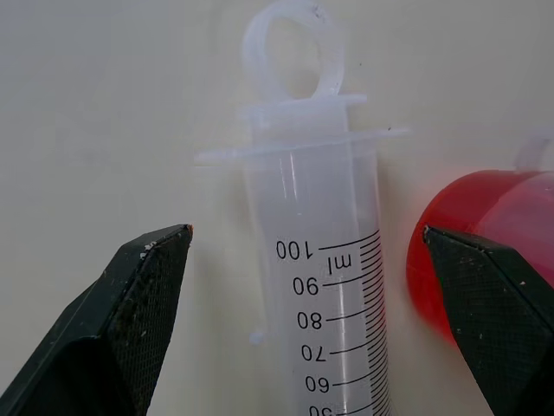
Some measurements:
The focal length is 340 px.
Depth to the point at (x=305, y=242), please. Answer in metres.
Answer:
0.093 m.
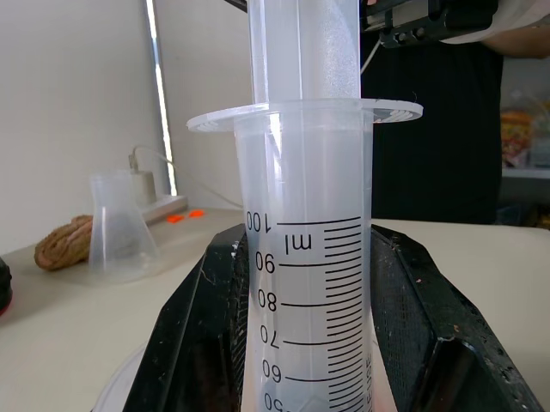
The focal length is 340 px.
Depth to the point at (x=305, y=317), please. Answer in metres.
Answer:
0.087 m.
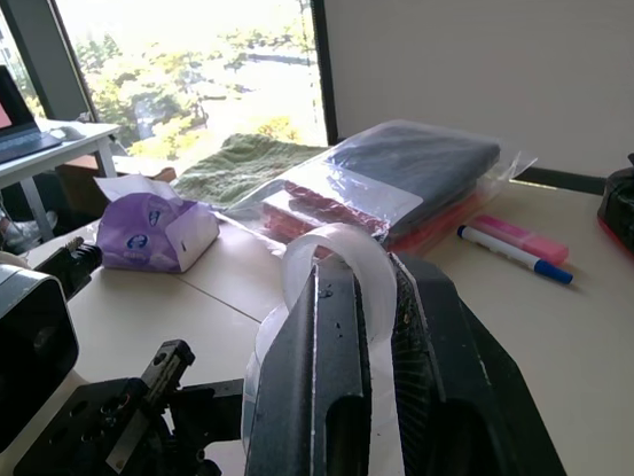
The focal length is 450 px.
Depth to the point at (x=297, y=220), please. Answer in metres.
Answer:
0.510 m.
